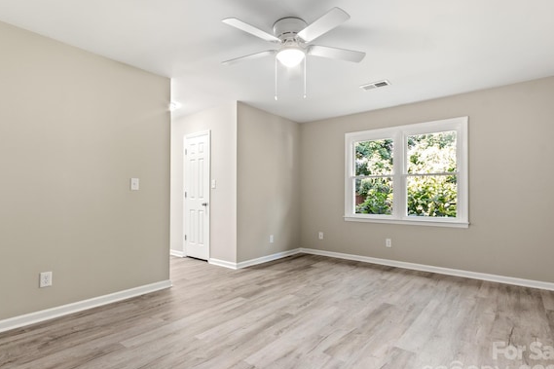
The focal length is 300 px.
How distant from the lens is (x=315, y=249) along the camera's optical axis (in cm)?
556

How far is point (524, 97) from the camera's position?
3.66 m

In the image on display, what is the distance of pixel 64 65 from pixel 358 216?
433cm

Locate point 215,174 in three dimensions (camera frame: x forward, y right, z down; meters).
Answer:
(4.82, -0.98, -0.15)

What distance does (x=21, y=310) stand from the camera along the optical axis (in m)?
2.52

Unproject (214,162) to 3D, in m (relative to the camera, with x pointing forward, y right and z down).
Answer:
(4.85, -1.00, -0.36)

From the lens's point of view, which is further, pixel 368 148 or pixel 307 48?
pixel 368 148

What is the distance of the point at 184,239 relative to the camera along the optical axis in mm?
5328

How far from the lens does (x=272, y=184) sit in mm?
5175

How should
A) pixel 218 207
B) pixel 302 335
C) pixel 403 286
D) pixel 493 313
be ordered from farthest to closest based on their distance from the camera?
pixel 218 207 → pixel 403 286 → pixel 493 313 → pixel 302 335

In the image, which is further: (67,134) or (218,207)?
(218,207)

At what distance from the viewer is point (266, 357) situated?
6.61 feet

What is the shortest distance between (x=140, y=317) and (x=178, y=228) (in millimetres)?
2845

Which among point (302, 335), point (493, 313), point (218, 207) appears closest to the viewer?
point (302, 335)

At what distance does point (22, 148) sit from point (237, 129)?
258cm

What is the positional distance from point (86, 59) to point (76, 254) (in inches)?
74.0

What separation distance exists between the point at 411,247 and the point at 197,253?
3436 mm

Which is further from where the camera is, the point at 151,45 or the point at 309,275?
the point at 309,275

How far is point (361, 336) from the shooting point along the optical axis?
7.61ft

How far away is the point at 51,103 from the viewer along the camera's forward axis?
2757 mm

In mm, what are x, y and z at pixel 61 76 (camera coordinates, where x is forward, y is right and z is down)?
(2831, -1987, -996)

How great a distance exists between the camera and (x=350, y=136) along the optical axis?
5.21m

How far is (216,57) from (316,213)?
11.0 ft
